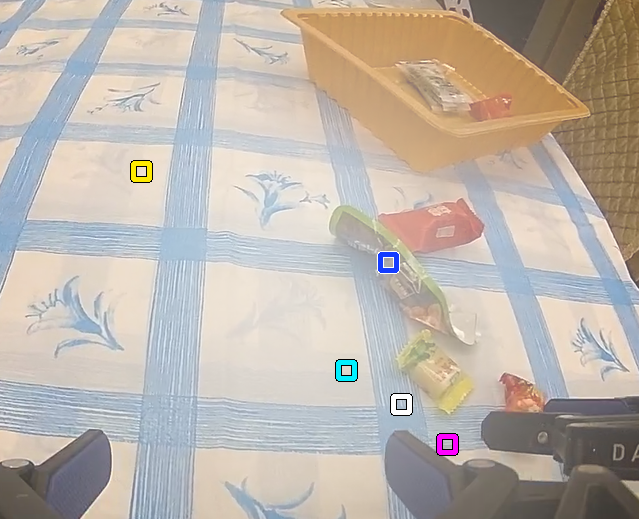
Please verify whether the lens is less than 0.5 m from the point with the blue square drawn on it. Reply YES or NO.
YES
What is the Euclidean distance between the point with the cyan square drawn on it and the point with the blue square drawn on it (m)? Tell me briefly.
Close to 0.071 m.
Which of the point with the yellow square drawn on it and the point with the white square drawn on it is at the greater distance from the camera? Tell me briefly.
I think the point with the yellow square drawn on it.
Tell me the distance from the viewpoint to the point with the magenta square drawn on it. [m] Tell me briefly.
0.258 m.
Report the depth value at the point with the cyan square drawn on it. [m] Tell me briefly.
0.273 m or so.
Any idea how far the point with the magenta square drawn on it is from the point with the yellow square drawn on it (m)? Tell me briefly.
About 0.269 m, straight-line.
